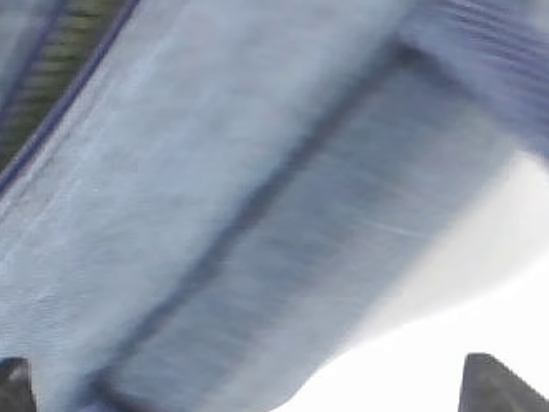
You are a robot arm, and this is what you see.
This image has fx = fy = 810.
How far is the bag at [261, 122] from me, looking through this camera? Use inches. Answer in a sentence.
The depth of the bag at [261, 122] is 6.1 in.
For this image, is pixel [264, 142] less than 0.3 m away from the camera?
Yes
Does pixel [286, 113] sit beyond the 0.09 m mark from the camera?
Yes
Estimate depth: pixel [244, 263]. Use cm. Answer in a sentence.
The z-distance from the camera to pixel [244, 263] is 17.0 cm.
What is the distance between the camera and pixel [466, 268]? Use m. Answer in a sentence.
In camera coordinates, pixel [466, 268] has a depth of 0.299 m.
